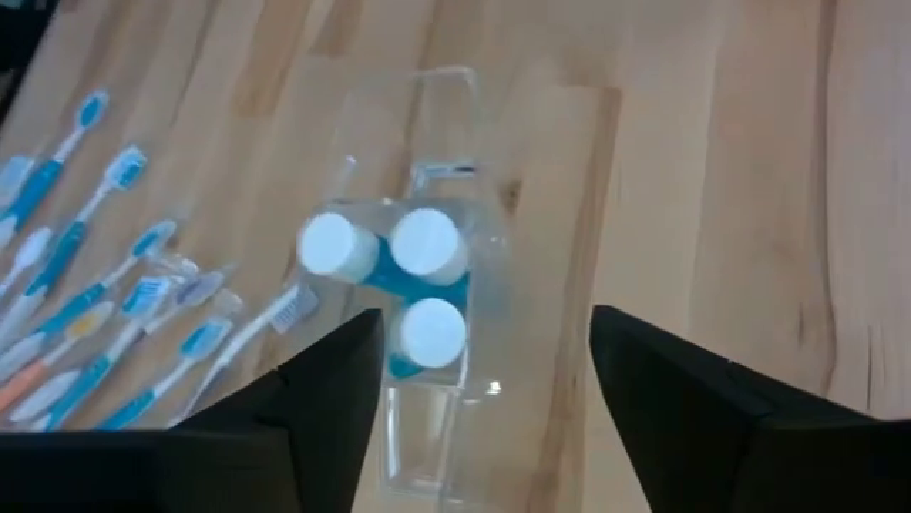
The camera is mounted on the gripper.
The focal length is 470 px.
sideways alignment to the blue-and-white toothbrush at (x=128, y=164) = Left: 24.5 centimeters
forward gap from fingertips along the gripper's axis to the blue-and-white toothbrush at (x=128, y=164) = 23.7 centimeters
